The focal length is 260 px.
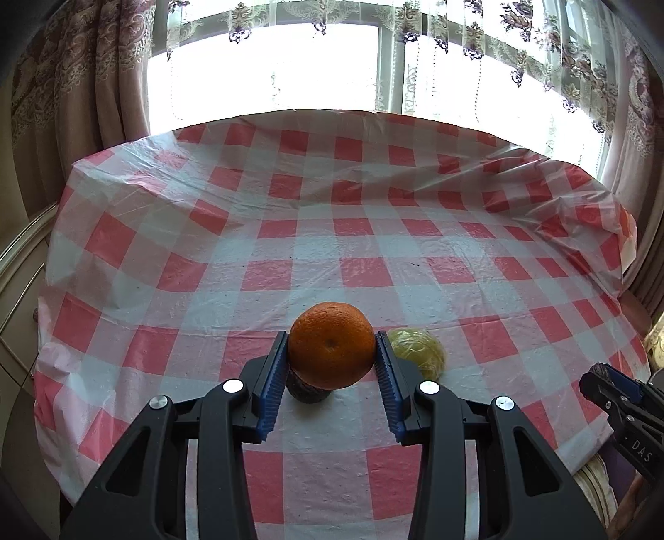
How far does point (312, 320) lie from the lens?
108 millimetres

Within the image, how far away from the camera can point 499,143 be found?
47.8 centimetres

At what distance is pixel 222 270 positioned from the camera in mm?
298

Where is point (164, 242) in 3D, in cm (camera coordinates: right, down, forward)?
(-22.1, -4.4, 28.0)

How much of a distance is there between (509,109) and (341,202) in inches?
23.61

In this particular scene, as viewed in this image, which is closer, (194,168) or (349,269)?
(349,269)

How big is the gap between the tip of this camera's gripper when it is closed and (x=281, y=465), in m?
0.100

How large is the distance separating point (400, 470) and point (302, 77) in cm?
68.9

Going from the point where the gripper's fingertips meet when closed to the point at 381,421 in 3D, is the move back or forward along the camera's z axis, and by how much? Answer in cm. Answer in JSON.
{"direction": "forward", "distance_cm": 3.4}

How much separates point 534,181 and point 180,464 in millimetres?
658

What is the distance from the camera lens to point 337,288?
276 mm

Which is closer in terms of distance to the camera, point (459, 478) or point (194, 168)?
point (459, 478)

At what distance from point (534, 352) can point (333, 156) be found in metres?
0.471

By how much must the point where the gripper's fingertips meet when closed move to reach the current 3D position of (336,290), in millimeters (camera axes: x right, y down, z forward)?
(3, -19, 143)

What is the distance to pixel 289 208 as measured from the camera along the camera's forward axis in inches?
16.66

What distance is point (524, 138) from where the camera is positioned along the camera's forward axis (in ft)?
1.758

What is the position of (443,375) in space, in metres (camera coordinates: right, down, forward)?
(0.094, 0.084, 0.192)

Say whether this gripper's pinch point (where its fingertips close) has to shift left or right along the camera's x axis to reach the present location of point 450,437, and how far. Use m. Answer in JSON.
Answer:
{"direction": "right", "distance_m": 0.030}

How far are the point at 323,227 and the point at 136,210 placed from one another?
0.275m

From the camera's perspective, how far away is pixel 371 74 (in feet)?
1.731

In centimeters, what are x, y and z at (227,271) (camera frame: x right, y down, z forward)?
(-13.0, -0.5, 29.6)

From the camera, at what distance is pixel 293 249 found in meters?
0.334

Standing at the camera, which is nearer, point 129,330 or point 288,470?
point 288,470

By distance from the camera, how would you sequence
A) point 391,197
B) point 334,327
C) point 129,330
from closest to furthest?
point 334,327 → point 129,330 → point 391,197

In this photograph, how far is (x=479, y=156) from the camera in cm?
48.7

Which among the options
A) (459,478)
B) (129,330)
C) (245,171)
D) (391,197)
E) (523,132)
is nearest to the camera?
(459,478)

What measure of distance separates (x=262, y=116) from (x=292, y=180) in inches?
6.53
